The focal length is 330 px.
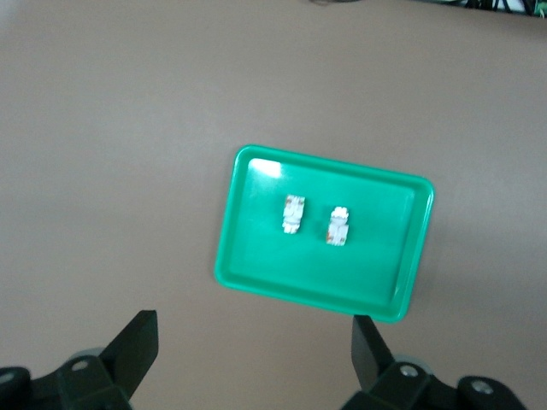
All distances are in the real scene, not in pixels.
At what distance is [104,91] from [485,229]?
2.336 feet

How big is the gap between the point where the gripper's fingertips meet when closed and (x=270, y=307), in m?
0.45

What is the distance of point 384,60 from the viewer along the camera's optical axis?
1.817 feet

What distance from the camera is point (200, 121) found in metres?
0.58

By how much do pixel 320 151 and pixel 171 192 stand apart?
0.28m

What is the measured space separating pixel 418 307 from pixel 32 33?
849 mm

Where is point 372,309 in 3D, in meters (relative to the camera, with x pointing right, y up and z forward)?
(0.167, -0.176, 0.575)

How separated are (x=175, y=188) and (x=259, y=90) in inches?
8.96

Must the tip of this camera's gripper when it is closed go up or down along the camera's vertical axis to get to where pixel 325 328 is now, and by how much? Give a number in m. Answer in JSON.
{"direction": "down", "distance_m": 0.154}

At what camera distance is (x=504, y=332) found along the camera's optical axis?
574mm

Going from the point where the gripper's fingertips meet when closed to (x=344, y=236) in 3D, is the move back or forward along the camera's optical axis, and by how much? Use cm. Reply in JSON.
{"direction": "forward", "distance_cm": 37.9}

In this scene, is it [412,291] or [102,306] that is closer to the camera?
[412,291]

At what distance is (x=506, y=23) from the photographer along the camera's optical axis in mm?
535

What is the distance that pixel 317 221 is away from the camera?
1.914 ft

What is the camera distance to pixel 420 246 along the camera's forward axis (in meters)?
0.56

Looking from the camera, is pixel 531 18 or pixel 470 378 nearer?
pixel 470 378

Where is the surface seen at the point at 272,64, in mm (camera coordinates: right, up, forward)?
(-7, 248, 568)

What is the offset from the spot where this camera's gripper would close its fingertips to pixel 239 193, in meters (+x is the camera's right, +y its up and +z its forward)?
(-0.054, 0.089, 0.419)

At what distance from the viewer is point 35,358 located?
2.112 ft

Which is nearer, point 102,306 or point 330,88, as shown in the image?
point 330,88

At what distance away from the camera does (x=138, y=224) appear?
0.61 metres

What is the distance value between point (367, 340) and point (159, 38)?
2.039 ft

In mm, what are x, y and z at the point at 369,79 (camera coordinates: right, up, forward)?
(158, 218, 558)

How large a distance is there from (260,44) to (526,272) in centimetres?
60.3

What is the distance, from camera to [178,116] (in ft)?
1.93
